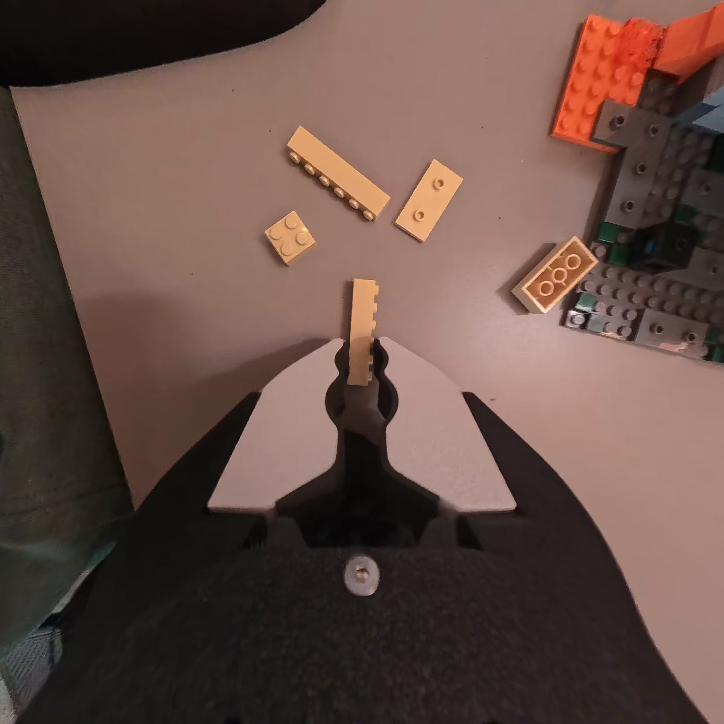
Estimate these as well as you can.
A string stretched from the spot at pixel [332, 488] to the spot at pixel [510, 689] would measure 4.3 centimeters.
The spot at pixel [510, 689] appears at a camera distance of 3.9 centimeters.
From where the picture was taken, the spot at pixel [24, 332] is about 12.5 centimeters away.
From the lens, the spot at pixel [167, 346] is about 14.4 centimeters away.
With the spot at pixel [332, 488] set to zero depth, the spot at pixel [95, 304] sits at 7.0 centimeters.
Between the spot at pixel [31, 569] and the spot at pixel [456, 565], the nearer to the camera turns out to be the spot at pixel [456, 565].
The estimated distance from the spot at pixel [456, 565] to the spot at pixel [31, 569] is 18.4 centimeters.
